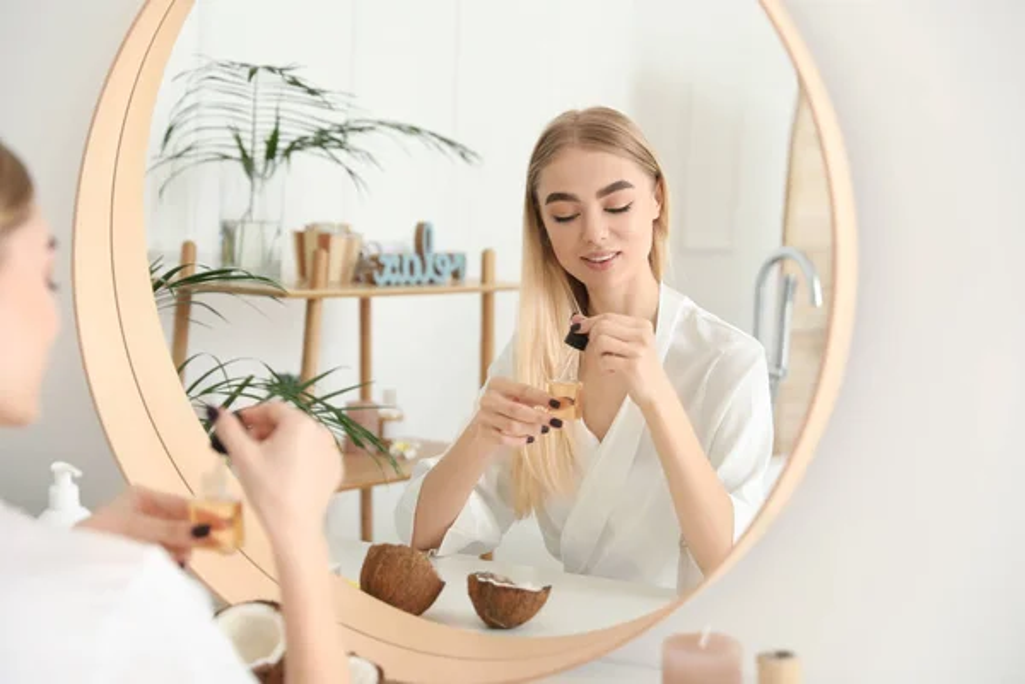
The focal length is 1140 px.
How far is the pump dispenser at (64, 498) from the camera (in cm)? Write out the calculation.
Edge pixels: (64, 461), (65, 527)
Physical size ≈ 5.3 cm
Size in pixels = √((65 - 64)² + (527 - 461)²) = 66 px
Depth = focal length × physical size / size in pixels = 1140 × 5.3 / 66 = 91.5 cm
